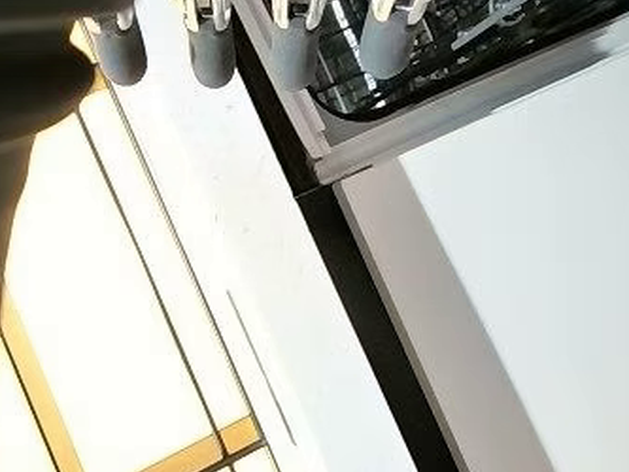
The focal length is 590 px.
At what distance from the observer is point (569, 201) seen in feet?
1.038

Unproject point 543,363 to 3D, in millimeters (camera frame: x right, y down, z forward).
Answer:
(105, 60, 307)

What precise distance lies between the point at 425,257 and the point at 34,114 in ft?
0.816

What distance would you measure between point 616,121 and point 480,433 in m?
0.166

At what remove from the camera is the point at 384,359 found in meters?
0.283

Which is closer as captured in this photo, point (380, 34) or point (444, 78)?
point (380, 34)

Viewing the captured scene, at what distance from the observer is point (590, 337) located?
1.036 ft

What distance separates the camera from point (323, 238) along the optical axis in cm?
28.0

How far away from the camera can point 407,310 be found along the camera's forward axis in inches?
11.31

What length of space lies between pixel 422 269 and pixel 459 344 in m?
0.039

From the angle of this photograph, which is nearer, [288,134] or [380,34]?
[380,34]

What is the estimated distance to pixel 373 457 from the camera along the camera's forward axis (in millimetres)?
263

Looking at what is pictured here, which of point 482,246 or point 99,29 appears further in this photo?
point 482,246

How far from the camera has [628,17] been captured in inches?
14.22

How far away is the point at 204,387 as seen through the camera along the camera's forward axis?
788 mm

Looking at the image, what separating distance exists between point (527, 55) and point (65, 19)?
0.337m

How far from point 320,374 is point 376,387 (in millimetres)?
26

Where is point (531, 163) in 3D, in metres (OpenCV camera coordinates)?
(0.102, -0.035, 0.312)

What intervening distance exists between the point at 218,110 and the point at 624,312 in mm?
219

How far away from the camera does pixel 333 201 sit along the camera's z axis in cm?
28.3

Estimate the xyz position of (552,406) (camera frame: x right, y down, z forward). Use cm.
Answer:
(10.9, 8.1, 30.8)
